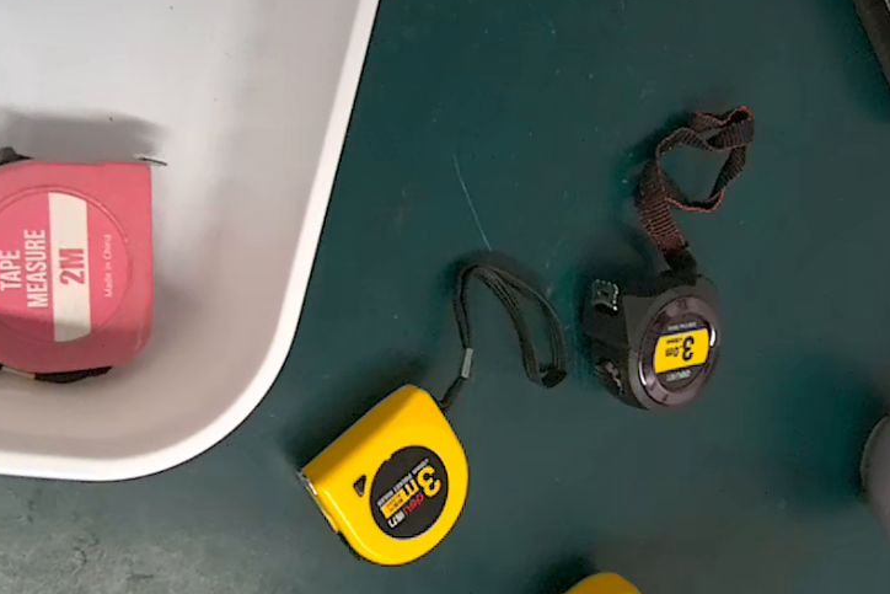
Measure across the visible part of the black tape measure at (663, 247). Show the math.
True size ~ 12.5 cm
Opposite edges: (642, 407), (680, 126)
Size in the image = sqrt((680 - 642)**2 + (407 - 126)**2) = 284 px
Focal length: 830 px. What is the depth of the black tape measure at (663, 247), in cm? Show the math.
Depth = focal length * true size / size in the image = 830 * 12.5 / 284 = 36.5 cm
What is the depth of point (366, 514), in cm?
31.0
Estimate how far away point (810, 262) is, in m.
0.461
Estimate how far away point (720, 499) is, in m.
0.460
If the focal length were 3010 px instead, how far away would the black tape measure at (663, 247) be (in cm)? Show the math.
Depth = focal length * true size / size in the image = 3010 * 12.5 / 284 = 132.5 cm
